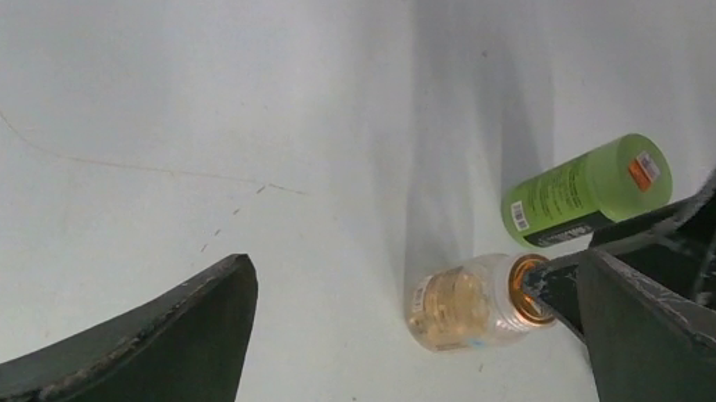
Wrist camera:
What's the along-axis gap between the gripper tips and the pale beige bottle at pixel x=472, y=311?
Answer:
7.1 centimeters
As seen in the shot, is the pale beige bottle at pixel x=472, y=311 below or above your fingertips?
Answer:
below
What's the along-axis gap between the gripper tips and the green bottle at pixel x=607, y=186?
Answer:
14.4 centimeters
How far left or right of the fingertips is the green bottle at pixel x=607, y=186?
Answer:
right 10.9 centimeters
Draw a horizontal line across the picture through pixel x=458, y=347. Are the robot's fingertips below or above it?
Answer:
above
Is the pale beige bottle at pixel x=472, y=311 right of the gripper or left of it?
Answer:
right
